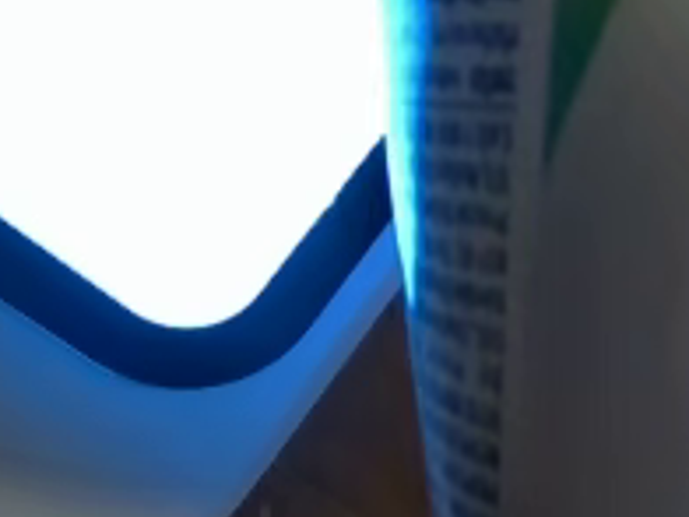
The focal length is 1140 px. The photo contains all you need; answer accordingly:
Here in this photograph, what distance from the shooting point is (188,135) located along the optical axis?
129mm

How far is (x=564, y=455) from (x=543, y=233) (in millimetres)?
11

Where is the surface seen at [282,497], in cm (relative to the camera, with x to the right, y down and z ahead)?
(-1.0, 4.2, 20.6)

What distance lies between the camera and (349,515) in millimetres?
213

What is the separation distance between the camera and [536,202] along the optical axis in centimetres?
5.6

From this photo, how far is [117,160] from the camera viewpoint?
0.410 ft

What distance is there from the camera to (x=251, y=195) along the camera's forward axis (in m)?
0.131

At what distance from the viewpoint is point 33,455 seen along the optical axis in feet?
0.420

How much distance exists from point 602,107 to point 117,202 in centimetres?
7.9

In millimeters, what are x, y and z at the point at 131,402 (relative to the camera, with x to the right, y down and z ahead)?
(-21, 15, 126)

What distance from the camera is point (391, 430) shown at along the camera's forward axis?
8.73 inches

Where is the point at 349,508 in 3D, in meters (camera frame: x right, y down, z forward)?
(0.001, 0.046, 0.213)

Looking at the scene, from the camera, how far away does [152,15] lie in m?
0.128

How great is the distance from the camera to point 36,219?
4.78 inches

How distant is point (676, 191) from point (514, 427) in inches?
0.60
